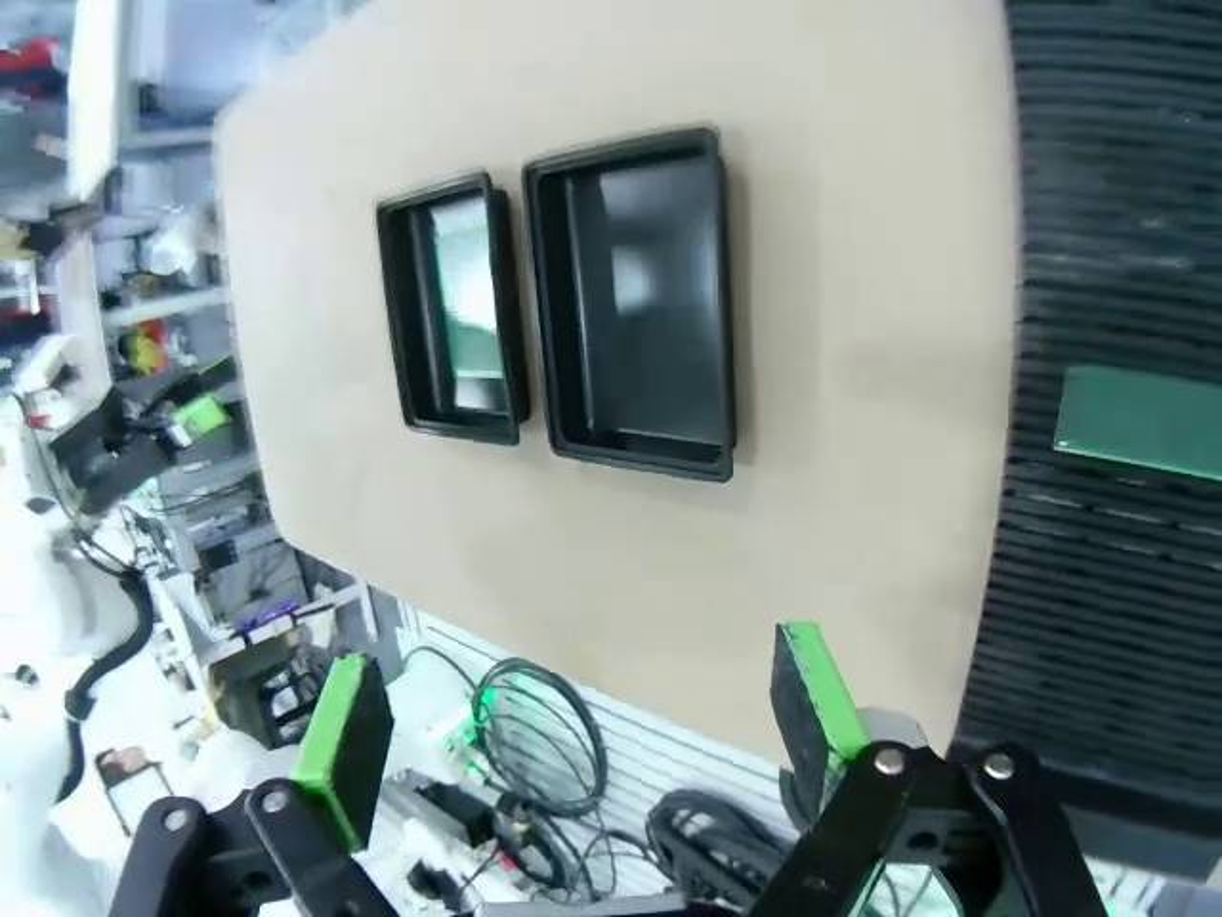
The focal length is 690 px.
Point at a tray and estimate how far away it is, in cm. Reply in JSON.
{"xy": [625, 218], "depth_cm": 39.6}
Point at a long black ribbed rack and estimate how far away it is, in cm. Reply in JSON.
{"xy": [1096, 663], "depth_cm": 26.9}
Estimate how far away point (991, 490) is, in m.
0.307
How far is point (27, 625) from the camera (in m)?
0.428
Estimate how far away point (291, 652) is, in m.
2.592
